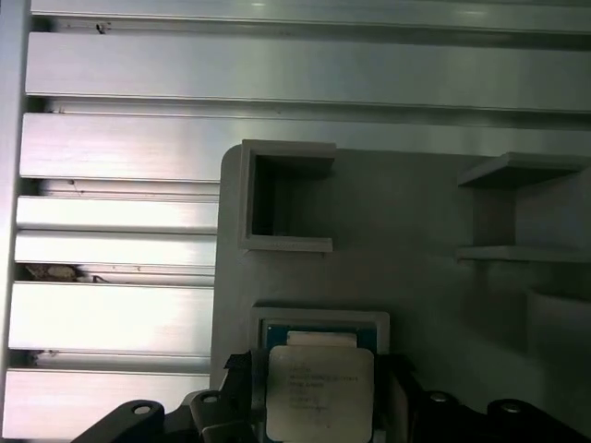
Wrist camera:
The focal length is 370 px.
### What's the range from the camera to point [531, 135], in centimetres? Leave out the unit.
17.3

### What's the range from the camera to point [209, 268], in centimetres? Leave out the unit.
16.9

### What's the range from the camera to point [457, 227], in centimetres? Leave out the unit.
16.4

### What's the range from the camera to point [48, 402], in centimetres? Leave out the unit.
16.6

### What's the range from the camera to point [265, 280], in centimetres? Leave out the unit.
16.3

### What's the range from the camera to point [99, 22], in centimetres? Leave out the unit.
17.8

